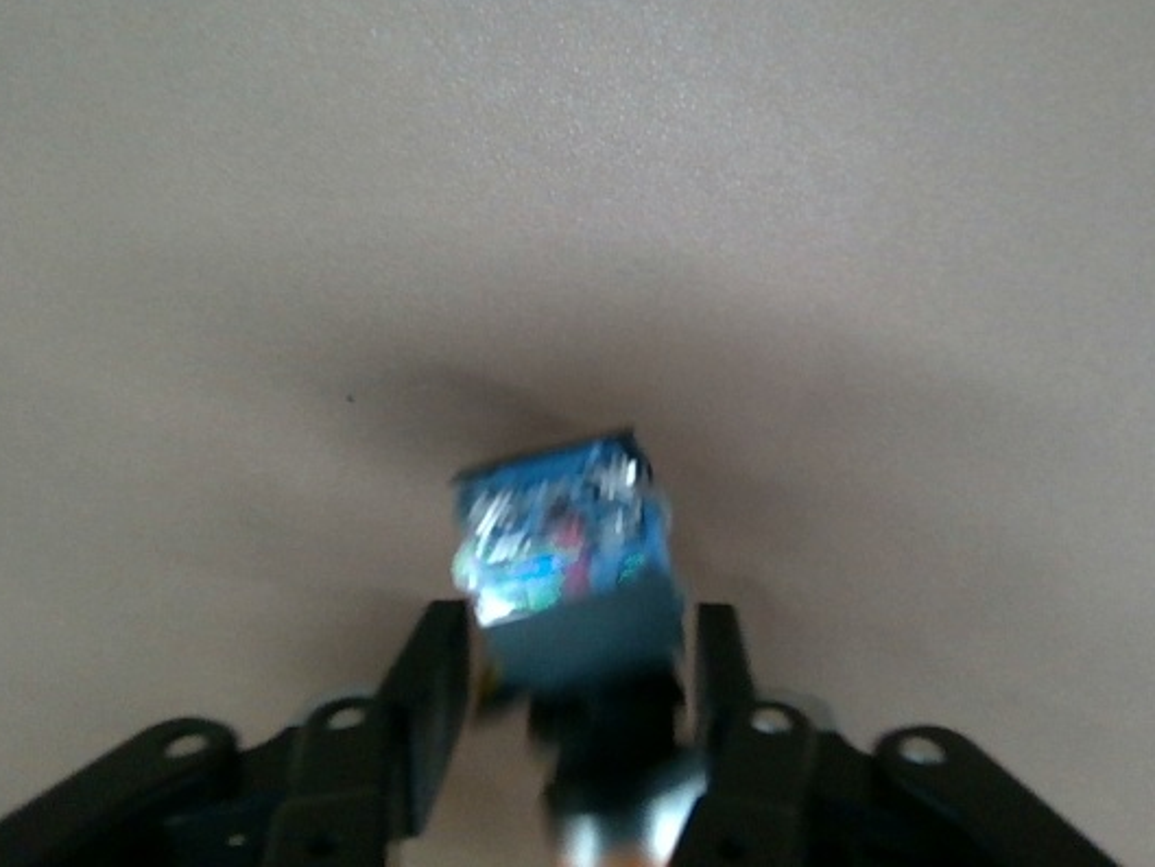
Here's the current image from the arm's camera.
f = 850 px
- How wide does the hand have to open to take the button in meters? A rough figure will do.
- ~0.03m.
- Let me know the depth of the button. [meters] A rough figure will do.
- ~0.14m.
